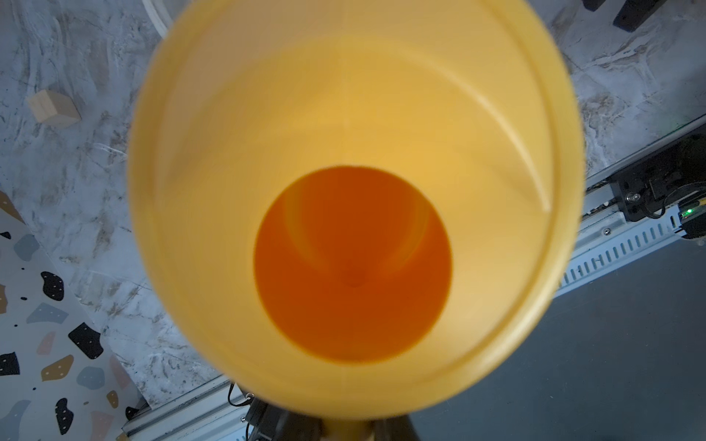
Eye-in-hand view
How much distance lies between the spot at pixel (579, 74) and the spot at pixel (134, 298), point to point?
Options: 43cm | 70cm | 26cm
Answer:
70cm
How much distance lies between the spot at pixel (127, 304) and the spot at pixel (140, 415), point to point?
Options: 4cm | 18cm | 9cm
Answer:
18cm
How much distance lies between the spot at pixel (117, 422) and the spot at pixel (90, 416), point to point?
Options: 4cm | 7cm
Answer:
4cm
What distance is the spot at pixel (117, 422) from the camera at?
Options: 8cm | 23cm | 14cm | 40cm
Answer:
40cm
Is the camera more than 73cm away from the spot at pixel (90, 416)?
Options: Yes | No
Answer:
No
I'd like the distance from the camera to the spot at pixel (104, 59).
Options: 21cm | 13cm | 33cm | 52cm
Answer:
33cm
